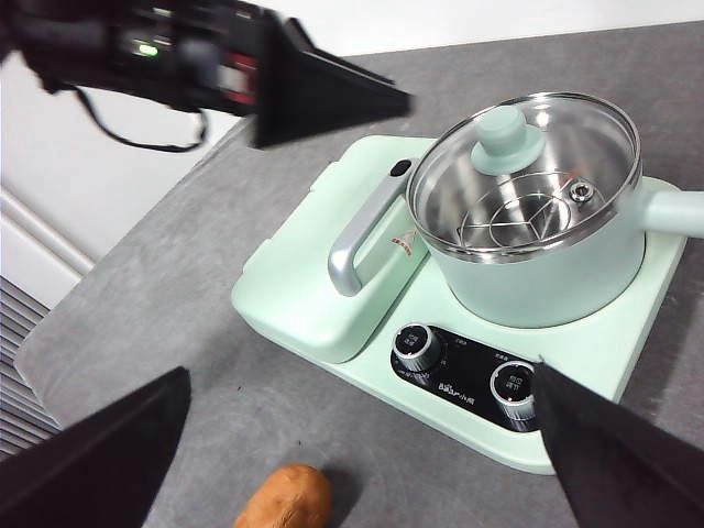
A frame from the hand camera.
fingertip advance needed to reach the potato:
18 centimetres
the potato lateral offset from jaws:
left by 5 centimetres
Own-frame vertical gripper shift toward the potato:
down
planar end effector move to the lid:
right by 12 centimetres / up by 0 centimetres
